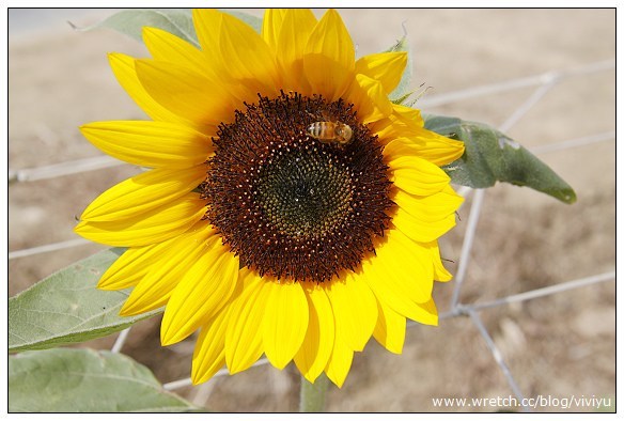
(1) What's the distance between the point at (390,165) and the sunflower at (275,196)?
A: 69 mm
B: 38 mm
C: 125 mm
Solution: A
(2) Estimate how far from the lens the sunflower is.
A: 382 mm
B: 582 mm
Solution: B
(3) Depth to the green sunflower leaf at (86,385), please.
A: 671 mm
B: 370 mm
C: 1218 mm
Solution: A
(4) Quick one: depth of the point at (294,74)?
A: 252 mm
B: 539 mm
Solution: B
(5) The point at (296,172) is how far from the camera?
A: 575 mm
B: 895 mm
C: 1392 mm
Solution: A
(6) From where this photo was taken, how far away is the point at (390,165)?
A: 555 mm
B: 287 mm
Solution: A
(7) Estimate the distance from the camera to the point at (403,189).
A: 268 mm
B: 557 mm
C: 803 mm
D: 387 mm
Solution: B
